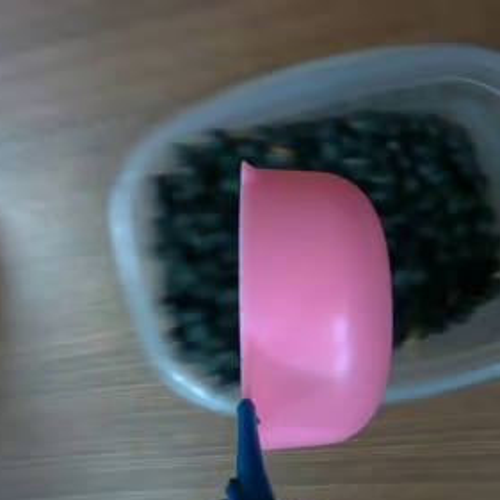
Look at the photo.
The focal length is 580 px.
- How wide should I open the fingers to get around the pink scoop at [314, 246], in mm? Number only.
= 40
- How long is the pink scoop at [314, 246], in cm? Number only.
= 7.5
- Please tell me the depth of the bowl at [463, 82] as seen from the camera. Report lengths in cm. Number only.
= 19.1
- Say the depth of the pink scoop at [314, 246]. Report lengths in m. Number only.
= 0.152
